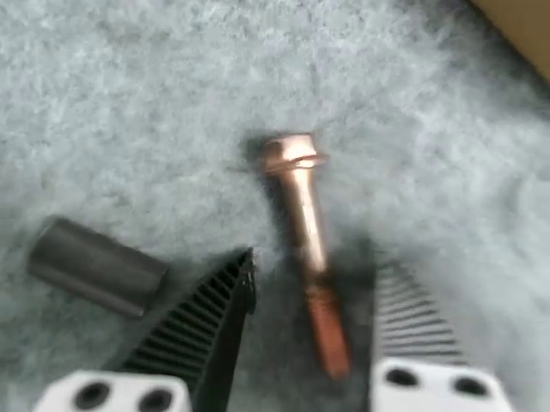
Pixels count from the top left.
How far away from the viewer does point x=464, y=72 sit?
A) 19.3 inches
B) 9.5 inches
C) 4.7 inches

C

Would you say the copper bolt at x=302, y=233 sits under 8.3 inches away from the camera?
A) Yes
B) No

A

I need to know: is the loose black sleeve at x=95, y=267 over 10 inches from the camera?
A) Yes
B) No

B

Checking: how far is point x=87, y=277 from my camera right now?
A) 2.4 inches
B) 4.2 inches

B

